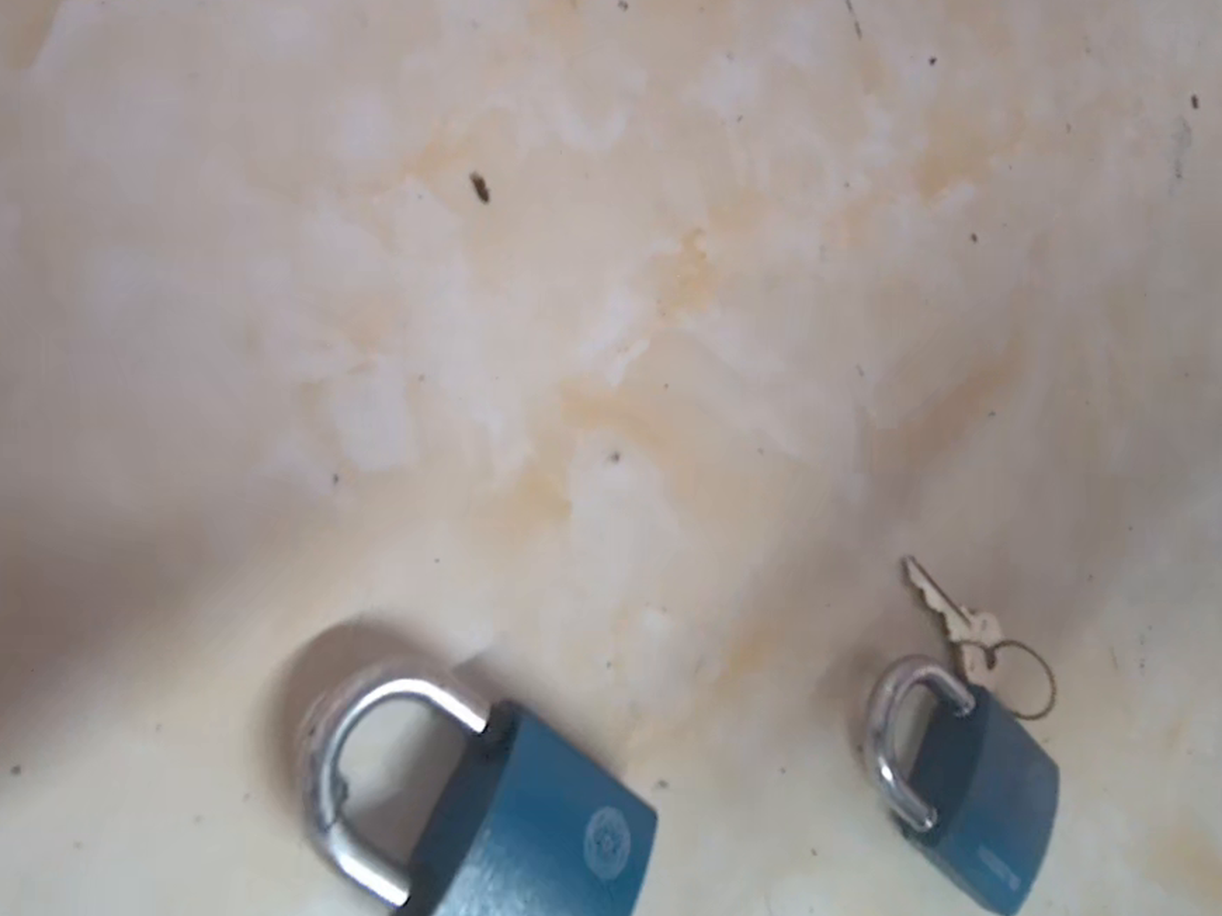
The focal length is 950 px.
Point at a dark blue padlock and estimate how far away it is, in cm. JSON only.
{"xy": [979, 793], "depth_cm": 20.8}
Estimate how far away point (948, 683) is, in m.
0.211
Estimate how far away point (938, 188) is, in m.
0.233
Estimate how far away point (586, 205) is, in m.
0.175
